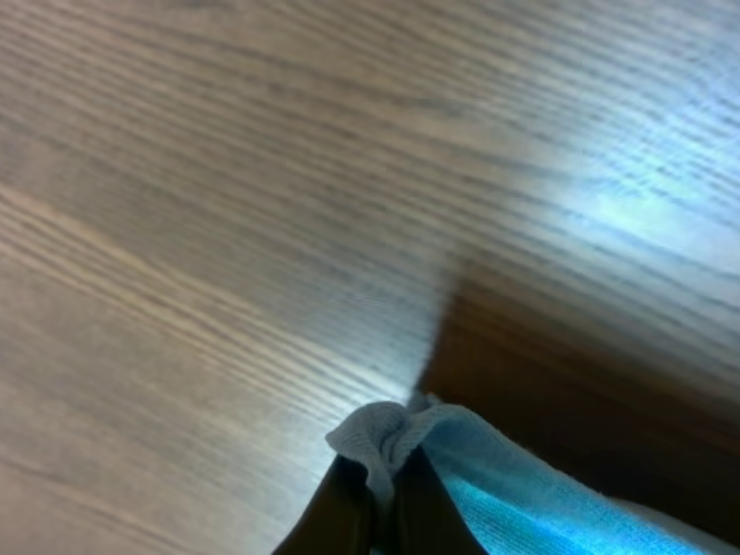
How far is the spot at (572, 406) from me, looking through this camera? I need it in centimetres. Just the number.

21.9

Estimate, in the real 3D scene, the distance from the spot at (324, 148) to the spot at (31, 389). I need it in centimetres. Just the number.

22.5

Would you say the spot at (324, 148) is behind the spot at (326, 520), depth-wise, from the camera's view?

Yes

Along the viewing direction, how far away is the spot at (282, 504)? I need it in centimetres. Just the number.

27.4

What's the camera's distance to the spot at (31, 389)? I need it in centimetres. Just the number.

29.1

